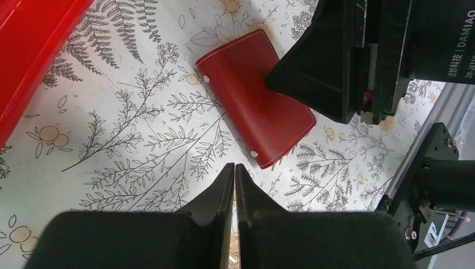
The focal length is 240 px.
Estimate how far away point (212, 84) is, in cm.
19.4
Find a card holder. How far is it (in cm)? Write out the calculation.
Position in the image: (255, 103)
Edge pixels: (226, 43), (291, 148)
Apparent span = sqrt((291 - 226)^2 + (148 - 43)^2) = 123 px
Actual span: about 10.4 cm
Distance from the camera = focal length * actual span / apparent span = 240 * 10.4 / 123 = 20.3 cm
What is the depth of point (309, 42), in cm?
15.2
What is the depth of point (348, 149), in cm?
27.5
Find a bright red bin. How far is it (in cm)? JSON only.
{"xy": [28, 56], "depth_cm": 12.1}
